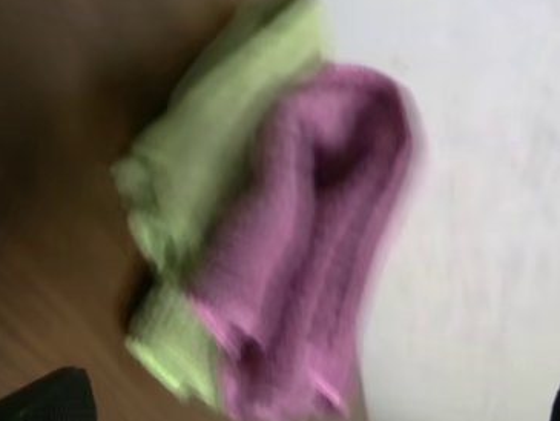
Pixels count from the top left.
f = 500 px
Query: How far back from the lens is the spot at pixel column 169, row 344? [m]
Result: Approx. 0.189 meters.
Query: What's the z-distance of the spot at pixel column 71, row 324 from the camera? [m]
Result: Approx. 0.180 meters.
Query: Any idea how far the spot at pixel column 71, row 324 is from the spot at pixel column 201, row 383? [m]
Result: Approx. 0.057 meters.
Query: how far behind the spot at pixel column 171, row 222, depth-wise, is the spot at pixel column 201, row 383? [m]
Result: Approx. 0.029 meters.
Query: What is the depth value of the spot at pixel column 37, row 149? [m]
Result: Approx. 0.157 meters.
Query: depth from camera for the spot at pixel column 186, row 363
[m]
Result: Approx. 0.195 meters.
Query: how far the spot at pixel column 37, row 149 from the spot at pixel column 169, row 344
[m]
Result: Approx. 0.082 meters.
